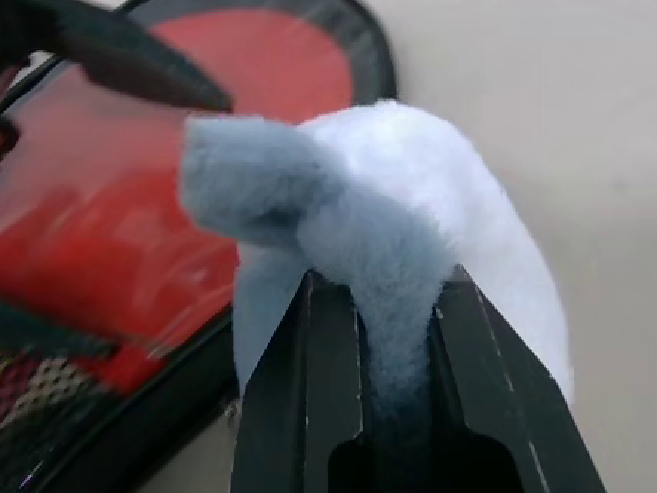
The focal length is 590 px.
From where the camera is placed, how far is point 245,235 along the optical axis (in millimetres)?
82

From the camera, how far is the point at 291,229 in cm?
7.9

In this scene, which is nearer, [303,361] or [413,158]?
[303,361]

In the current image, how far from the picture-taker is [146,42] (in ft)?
0.522

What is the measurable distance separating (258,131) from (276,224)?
1.3 centimetres

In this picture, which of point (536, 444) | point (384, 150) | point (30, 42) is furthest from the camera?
point (30, 42)

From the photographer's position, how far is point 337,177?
76 millimetres

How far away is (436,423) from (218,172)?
0.040 m

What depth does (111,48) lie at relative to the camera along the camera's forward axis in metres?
0.158

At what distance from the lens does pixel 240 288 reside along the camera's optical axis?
3.63 inches

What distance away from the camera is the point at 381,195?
0.075m

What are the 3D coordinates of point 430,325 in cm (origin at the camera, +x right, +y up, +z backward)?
(1.2, -0.9, -7.1)

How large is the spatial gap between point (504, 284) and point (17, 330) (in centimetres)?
10.7

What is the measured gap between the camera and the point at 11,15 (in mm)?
155

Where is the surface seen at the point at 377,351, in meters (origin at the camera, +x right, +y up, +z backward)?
(0.006, -0.012, -0.071)

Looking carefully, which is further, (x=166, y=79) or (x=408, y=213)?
(x=166, y=79)

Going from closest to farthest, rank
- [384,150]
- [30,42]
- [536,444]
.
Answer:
[536,444]
[384,150]
[30,42]

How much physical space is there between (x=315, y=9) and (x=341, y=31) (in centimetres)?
1.9

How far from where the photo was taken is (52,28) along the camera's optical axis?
0.157 meters

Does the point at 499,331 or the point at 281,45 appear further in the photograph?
the point at 281,45

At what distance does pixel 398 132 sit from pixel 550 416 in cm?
5.0

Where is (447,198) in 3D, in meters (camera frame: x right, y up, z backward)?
(0.017, 0.007, -0.085)

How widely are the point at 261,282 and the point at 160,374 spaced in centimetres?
6.2
